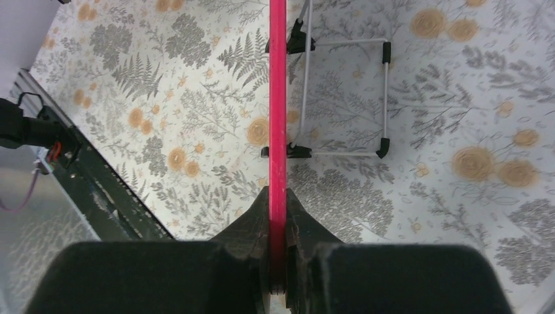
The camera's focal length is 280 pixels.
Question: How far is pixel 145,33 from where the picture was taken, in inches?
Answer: 22.7 in

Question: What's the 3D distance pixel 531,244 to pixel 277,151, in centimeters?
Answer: 32.9 cm

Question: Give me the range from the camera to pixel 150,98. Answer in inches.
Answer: 21.6 in

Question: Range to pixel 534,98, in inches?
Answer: 11.7 in

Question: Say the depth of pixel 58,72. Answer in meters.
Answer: 0.705 m

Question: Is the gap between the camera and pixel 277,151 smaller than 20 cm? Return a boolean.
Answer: true

